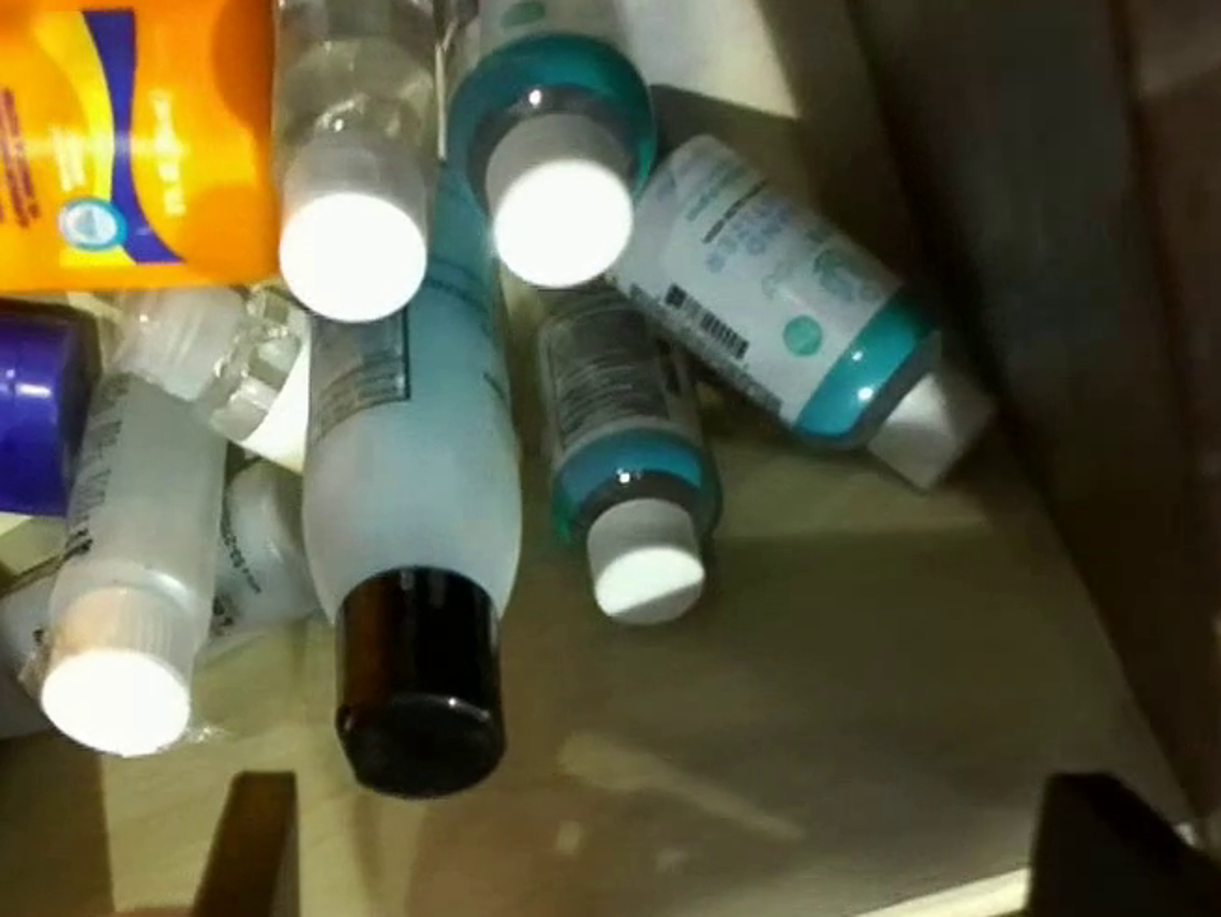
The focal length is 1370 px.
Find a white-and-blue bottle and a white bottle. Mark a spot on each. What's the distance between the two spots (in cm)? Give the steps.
White-and-blue bottle: pixel (547, 114), depth ~ 21.7 cm
White bottle: pixel (340, 245), depth ~ 21.5 cm
Difference in the image plane ~ 3.9 cm
Depth difference = 21.7 - 21.5 = 0.2 cm
Straight-line distance = sqrt(difference in the image plane**2 + depth difference**2) = sqrt(3.9**2 + 0.2**2) = 3.9 cm
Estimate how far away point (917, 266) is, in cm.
29.2
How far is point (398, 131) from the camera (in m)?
0.223
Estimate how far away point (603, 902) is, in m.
0.264
